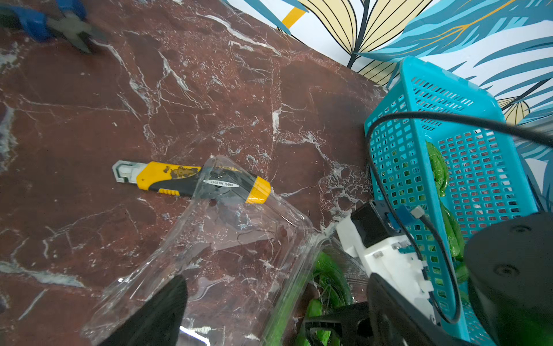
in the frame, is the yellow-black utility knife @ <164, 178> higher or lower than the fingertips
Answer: In the frame, the yellow-black utility knife @ <164, 178> appears higher than the fingertips.
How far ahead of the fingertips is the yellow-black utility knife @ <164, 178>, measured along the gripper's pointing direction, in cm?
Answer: Looks like 10.7cm.
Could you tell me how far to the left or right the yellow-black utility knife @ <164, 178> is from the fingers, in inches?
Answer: From here, 4.4in left.
